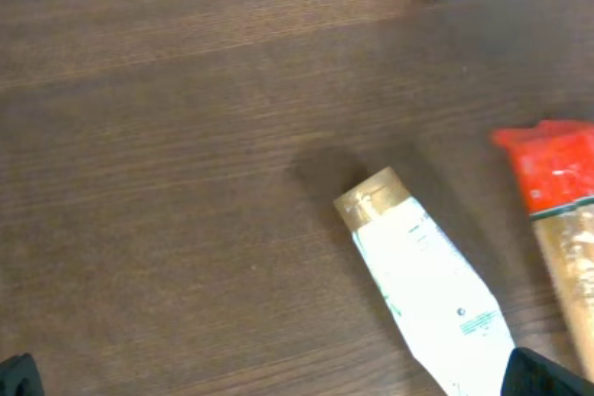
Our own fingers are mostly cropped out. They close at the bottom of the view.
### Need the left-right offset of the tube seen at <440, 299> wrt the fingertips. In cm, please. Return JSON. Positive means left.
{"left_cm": -10.7}

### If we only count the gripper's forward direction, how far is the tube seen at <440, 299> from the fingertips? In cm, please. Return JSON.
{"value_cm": 17.9}

